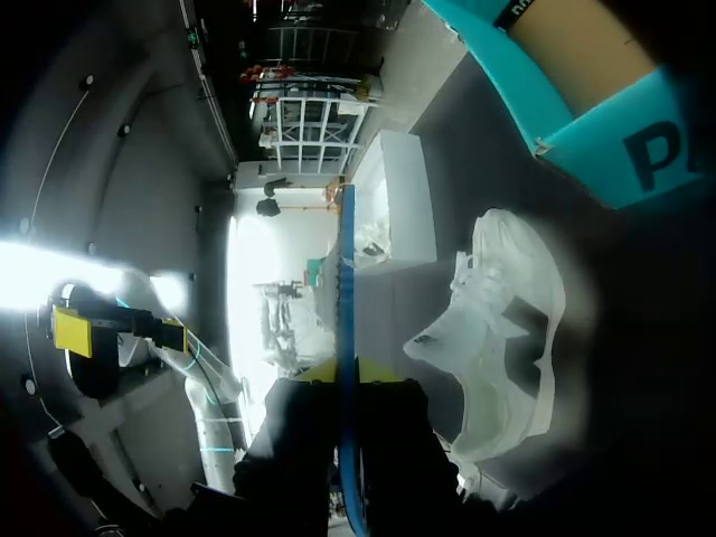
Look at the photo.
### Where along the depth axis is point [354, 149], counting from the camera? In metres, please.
Estimated at 4.249 m.

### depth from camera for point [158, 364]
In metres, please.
It's roughly 2.236 m from the lens.

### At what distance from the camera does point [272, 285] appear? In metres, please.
Approximately 1.731 m.

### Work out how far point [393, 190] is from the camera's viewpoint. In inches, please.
16.6 in, roughly.

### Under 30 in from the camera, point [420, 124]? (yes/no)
yes

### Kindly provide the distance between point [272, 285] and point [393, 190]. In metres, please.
Just about 1.495 m.

